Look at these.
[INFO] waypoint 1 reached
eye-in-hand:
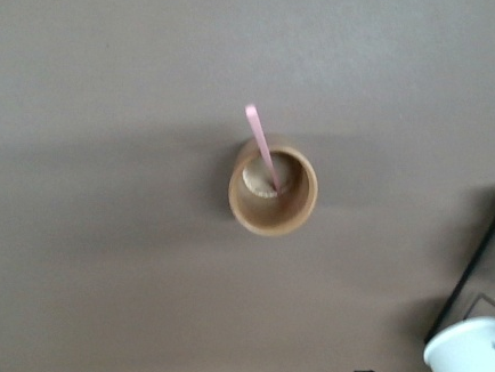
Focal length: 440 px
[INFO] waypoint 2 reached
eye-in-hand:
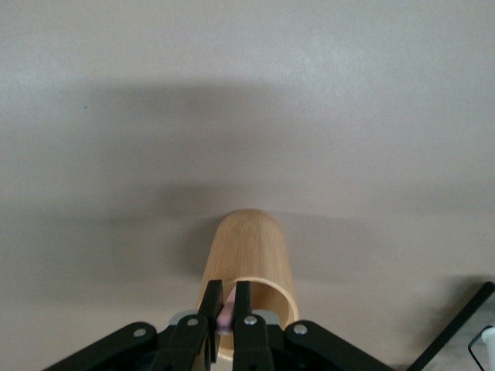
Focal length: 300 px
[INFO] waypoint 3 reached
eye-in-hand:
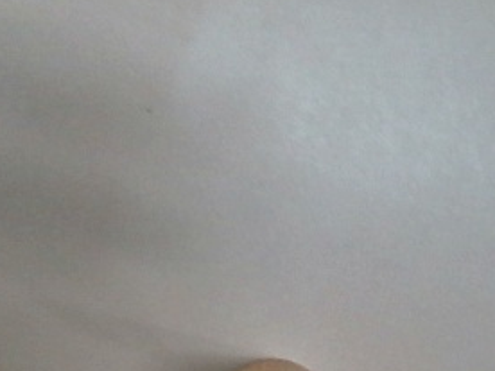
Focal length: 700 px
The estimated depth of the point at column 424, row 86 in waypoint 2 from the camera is 11 in.
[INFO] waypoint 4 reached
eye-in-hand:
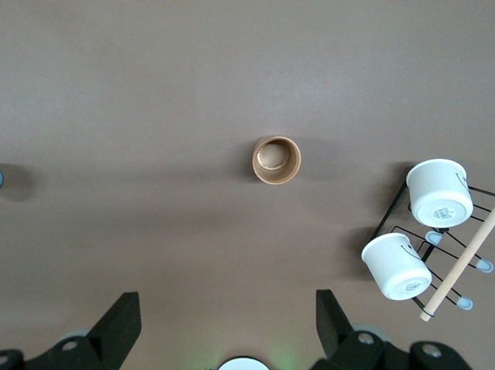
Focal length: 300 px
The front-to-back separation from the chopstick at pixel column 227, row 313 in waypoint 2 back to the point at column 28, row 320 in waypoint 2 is 10 in.
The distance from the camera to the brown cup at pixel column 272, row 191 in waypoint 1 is 20 in.
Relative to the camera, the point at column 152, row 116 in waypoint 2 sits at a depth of 12 in.
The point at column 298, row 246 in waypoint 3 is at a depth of 19 in.
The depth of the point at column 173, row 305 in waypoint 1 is 22 in.
